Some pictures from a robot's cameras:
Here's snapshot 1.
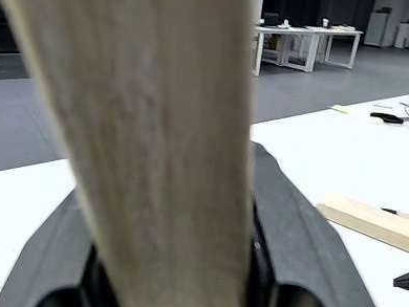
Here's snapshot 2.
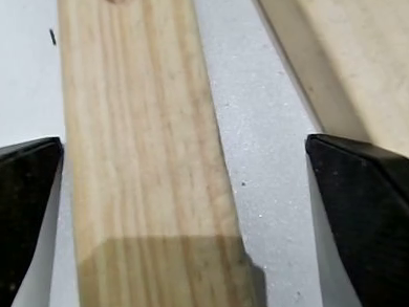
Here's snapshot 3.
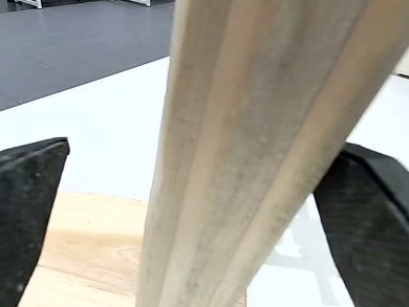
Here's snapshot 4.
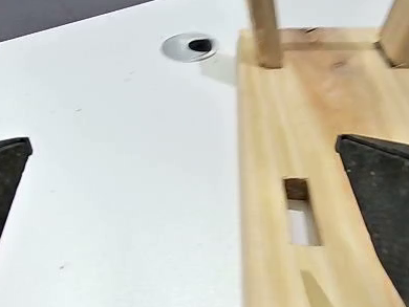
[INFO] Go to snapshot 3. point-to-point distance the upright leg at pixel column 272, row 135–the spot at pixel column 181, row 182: 2.7 cm
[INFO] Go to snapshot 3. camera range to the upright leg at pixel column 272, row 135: 6.7 cm
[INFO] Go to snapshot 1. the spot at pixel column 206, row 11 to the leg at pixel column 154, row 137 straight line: 2.1 cm
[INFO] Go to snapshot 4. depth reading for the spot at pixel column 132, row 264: 17.2 cm
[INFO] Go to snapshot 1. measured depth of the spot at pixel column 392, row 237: 36.1 cm
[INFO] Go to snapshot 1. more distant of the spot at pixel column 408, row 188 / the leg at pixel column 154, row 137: the spot at pixel column 408, row 188
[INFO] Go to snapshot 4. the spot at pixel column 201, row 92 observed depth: 28.4 cm
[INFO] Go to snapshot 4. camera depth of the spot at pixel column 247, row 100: 23.3 cm
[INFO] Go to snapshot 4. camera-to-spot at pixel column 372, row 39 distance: 27.5 cm
